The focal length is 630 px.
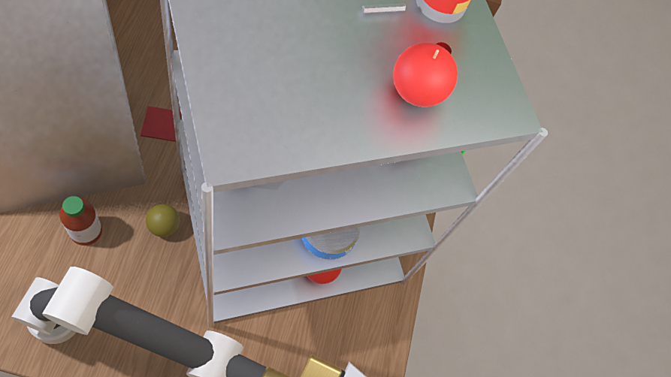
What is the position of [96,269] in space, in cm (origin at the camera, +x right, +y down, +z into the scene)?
(-40.2, 13.7, 106.4)

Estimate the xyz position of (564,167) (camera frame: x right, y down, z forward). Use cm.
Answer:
(85.6, -7.7, 236.3)

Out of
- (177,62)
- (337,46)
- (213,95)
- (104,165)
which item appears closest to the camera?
(213,95)

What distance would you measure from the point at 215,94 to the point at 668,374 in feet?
6.683

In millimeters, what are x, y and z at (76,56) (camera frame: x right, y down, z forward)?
(-319, -162, 780)

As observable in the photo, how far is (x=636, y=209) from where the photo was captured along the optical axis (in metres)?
2.339

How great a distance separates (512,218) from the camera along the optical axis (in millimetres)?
2233

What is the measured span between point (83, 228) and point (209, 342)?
303 millimetres

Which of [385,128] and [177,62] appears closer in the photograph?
[385,128]

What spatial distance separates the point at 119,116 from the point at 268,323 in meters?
0.419

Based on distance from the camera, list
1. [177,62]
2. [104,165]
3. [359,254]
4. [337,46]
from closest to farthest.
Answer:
1. [337,46]
2. [177,62]
3. [359,254]
4. [104,165]

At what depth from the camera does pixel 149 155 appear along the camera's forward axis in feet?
3.830

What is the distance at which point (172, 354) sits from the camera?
2.778 ft

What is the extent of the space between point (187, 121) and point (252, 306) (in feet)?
1.307

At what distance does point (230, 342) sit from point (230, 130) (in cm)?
40.2

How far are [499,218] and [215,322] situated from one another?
55.44 inches

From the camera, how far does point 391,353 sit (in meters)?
1.091

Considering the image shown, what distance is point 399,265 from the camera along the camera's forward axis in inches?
45.11

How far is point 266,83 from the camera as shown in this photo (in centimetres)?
62.6

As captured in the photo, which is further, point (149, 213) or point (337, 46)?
point (149, 213)

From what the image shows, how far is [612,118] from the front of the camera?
8.210 ft

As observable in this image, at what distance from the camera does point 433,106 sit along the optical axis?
2.128 feet

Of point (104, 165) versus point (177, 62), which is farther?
point (104, 165)
